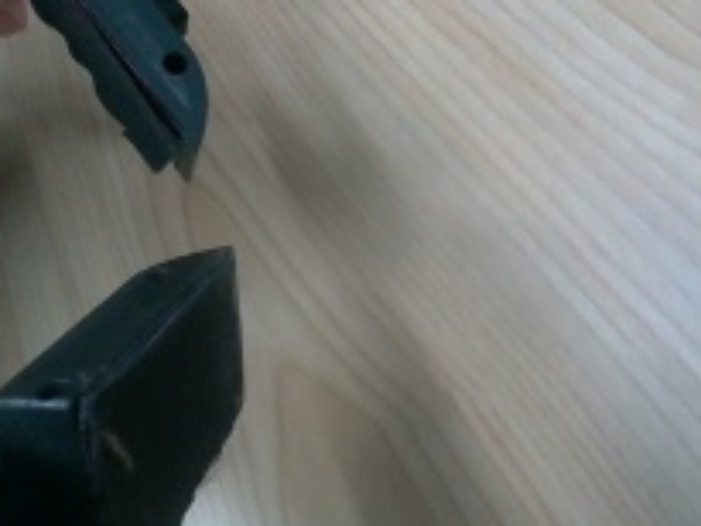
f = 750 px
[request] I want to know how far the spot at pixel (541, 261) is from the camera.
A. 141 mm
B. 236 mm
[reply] A.
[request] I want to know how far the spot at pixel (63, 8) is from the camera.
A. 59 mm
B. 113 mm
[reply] B.
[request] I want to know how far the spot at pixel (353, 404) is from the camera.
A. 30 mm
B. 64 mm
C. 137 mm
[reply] C.
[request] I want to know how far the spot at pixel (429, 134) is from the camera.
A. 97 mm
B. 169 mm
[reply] B.
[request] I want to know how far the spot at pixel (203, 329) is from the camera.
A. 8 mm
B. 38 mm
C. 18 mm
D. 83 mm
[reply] D.
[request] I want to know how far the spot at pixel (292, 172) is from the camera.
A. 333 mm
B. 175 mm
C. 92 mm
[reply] B.
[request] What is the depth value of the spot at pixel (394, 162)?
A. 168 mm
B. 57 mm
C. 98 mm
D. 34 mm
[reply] A.
